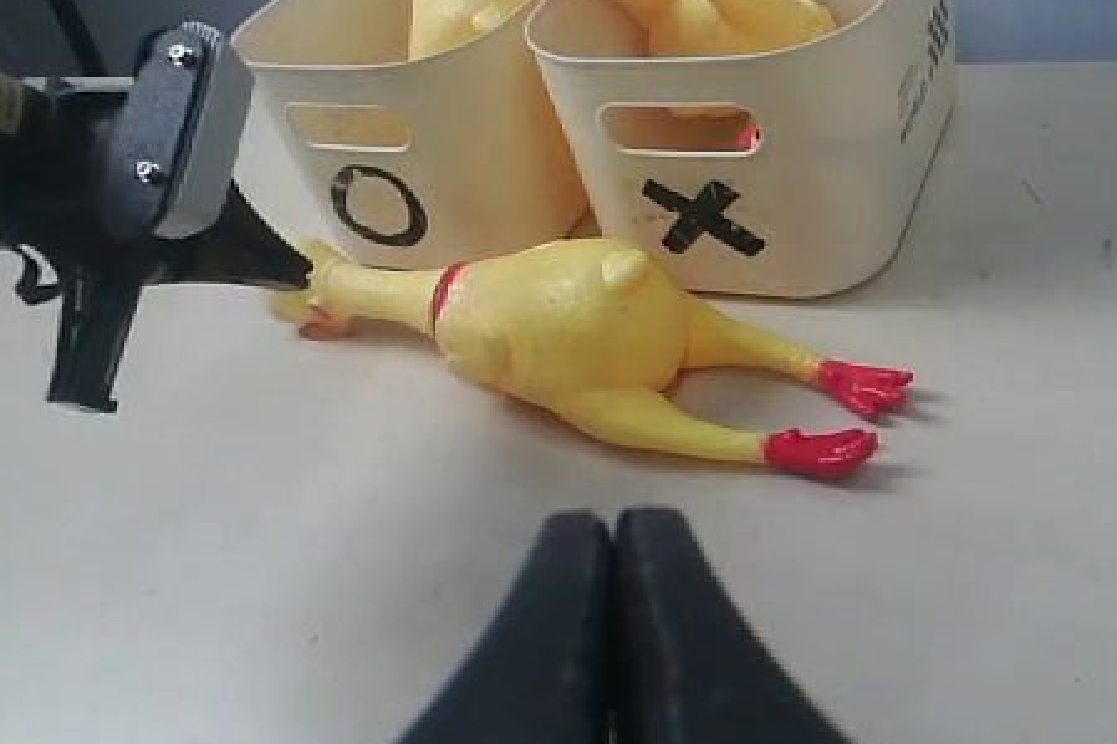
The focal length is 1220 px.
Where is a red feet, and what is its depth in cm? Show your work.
Position in the image: (829, 459)
Endpoints: (767, 457), (871, 453)
Size in the image = √((871 - 767)² + (457 - 453)²) = 104 px
True size ≈ 4.3 cm
Depth = focal length · true size / size in the image = 1220 · 4.3 / 104 = 50.4 cm
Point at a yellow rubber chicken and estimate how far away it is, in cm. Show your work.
Position in the image: (580, 329)
Endpoints: (563, 418), (625, 243)
Size in the image = √((625 - 563)² + (418 - 243)²) = 186 px
True size ≈ 8.5 cm
Depth = focal length · true size / size in the image = 1220 · 8.5 / 186 = 55.8 cm
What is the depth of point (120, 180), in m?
0.393
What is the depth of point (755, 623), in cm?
46.0
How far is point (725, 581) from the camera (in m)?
0.480
